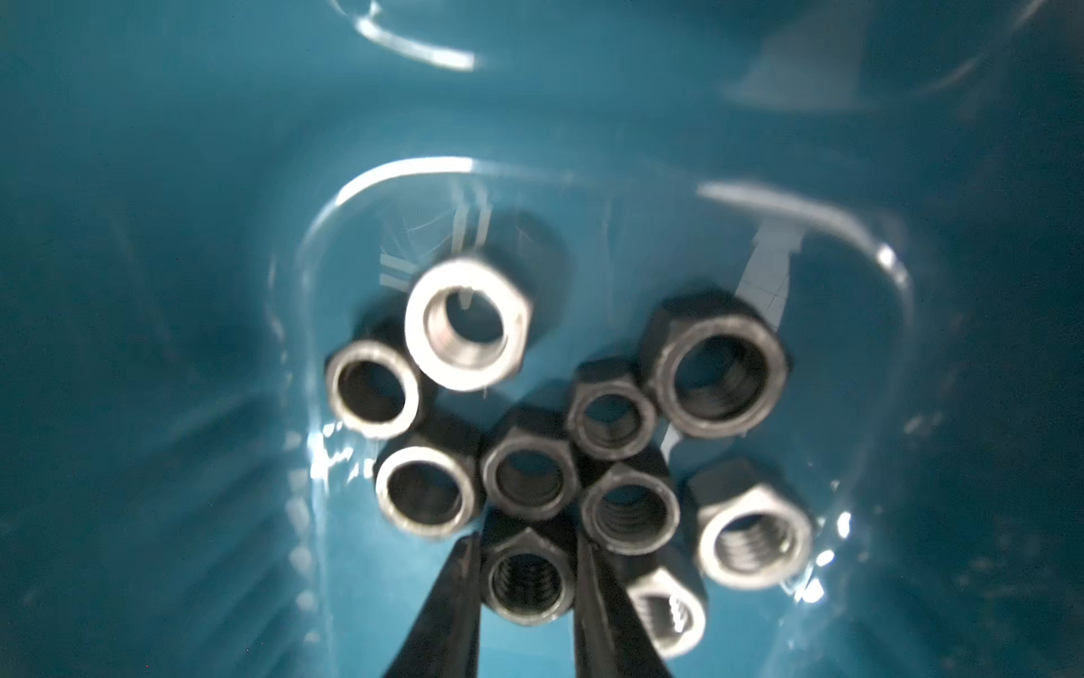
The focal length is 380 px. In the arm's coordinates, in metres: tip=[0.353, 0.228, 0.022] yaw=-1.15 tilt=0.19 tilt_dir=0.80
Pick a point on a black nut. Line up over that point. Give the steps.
Black nut: at (527, 578)
Spot straight below the gripper: (535, 556)
Gap right in the picture ≈ -0.001 m
Gap up in the picture ≈ -0.001 m
Picture right, in the arm's axes = (cos(yaw), sin(yaw)) = (cos(-1.15), sin(-1.15)) = (0.408, -0.913)
Picture up, in the arm's axes = (-sin(yaw), cos(yaw)) = (0.913, 0.408)
Move = gap right × picture right + gap up × picture up = -0.001 × (0.408, -0.913) + (-0.001) × (0.913, 0.408) = (-0.001, 0.001) m
Target = tip + move = (0.353, 0.228) + (-0.001, 0.001) = (0.352, 0.229) m
Distance to move = √((-0.001)² + 0.001²) = 0.001 m
Lined up before moving (within 0.02 m)? 0.001 < 0.02, so yes
